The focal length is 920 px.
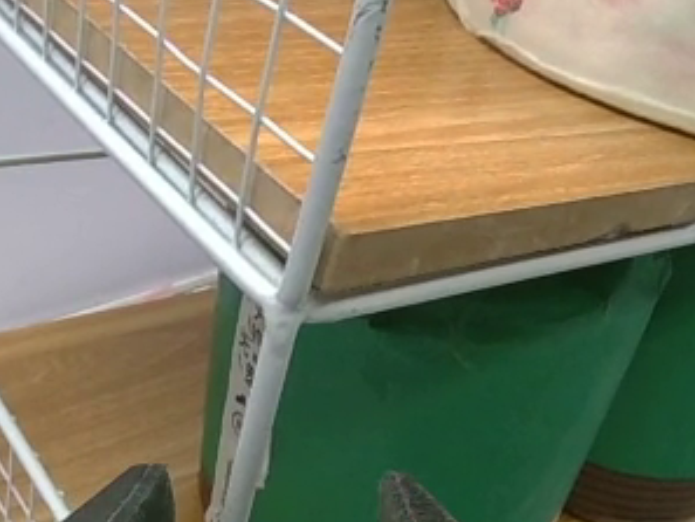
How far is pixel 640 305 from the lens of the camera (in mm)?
227

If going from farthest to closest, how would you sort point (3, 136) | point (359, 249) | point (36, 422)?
point (3, 136), point (36, 422), point (359, 249)

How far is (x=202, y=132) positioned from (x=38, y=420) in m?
0.206

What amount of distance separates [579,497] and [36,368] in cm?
20.0

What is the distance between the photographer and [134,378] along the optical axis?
33.5 centimetres

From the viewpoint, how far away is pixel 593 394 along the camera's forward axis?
23.3 cm

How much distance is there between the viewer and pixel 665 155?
0.169 metres

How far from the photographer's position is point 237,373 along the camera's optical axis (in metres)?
0.246

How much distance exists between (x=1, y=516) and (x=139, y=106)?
0.568 feet

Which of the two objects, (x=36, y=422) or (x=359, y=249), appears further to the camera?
(x=36, y=422)

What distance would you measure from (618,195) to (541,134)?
0.80 inches

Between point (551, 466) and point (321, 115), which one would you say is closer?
point (321, 115)

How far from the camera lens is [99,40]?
15.0 cm

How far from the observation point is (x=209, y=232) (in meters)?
0.128

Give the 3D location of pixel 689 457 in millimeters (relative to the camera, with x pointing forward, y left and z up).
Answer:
(311, -116, -67)

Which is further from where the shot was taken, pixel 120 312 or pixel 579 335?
pixel 120 312

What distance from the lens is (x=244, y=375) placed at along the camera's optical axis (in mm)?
239

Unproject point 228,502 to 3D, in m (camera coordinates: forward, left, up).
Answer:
(0.136, 0.018, -0.037)

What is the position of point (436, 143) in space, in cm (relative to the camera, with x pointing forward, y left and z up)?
(14.4, -1.3, 1.7)

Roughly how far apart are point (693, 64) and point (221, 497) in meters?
0.172

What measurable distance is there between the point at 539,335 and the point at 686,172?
0.057 m

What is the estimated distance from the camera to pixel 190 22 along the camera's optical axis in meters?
0.161

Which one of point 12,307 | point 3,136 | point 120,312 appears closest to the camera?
point 120,312
